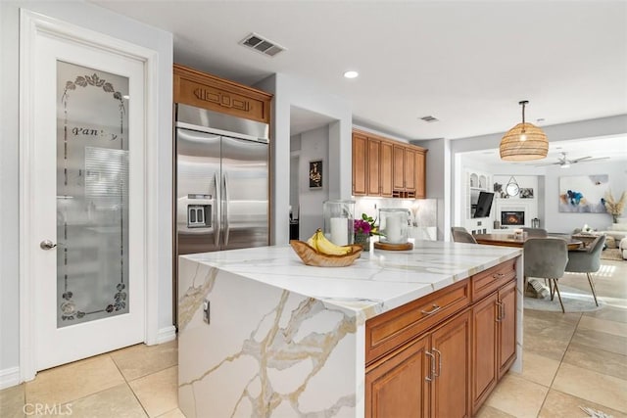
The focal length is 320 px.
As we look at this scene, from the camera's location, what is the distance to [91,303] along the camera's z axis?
2385 millimetres

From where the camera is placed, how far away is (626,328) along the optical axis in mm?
3078

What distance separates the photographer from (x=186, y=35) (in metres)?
2.75

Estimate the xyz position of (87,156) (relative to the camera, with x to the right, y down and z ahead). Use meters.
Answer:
(-1.65, -0.39, 2.36)

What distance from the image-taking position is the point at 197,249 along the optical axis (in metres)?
2.93

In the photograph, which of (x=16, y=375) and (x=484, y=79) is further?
(x=484, y=79)

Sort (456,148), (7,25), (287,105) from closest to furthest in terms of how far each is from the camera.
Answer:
(7,25)
(287,105)
(456,148)

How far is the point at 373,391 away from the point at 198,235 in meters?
2.28

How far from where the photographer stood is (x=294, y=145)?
16.8ft

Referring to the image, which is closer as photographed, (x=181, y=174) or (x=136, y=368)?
(x=136, y=368)

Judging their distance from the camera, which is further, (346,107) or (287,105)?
(346,107)

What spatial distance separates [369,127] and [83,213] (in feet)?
15.1

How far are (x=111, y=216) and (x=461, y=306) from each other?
2.47 m

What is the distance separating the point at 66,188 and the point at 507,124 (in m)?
6.05

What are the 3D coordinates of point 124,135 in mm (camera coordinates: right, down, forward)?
(-1478, -576, 2541)

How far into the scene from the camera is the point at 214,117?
3043 mm

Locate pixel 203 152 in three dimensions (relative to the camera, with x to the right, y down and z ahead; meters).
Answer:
(-1.01, -0.52, 2.96)

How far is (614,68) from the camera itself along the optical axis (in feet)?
10.8

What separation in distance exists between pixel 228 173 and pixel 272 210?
636 millimetres

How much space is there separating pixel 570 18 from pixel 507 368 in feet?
8.51

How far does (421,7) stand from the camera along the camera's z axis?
2.33 meters

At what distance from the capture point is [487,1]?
226 centimetres

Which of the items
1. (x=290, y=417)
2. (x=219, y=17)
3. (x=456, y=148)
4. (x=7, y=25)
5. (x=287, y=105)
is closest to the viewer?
(x=290, y=417)
